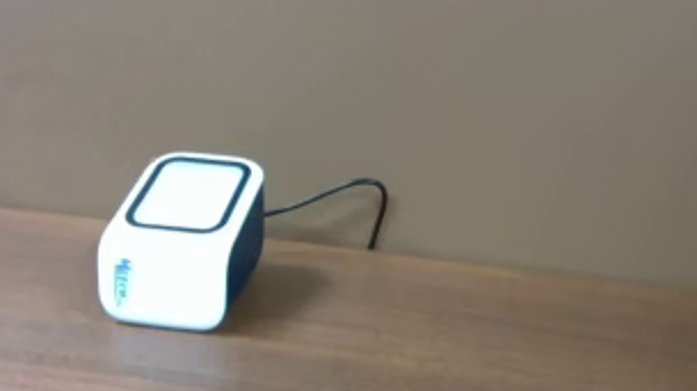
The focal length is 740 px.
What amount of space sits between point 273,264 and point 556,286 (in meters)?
0.232

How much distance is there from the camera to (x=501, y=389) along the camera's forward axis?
44.5cm

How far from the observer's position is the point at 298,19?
0.606 metres

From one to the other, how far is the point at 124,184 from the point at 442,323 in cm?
33.2

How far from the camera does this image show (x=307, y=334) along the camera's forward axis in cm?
50.8

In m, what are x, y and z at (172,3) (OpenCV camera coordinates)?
(-0.137, -0.150, 0.630)

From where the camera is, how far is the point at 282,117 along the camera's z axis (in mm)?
637

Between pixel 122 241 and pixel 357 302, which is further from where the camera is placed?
pixel 357 302

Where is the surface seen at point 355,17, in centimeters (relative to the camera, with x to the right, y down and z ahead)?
(0.7, -13.6, 59.4)

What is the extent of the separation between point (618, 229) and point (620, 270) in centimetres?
3.7

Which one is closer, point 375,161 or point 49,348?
point 49,348

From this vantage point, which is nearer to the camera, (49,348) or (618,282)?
(49,348)

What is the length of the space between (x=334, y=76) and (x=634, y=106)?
0.775 feet

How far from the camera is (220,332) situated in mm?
508

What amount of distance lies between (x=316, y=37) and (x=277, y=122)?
78mm

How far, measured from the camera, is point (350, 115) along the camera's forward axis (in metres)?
0.620

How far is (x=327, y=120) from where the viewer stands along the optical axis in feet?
2.058

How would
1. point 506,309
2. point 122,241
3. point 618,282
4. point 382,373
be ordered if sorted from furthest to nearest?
point 618,282 > point 506,309 > point 122,241 > point 382,373

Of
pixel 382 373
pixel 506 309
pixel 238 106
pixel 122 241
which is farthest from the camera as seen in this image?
pixel 238 106

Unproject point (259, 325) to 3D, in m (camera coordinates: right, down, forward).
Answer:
(-0.061, 0.091, 0.518)

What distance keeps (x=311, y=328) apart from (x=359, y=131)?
0.183 meters

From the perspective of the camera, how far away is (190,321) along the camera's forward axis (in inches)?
19.97

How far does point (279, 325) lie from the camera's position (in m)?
0.519
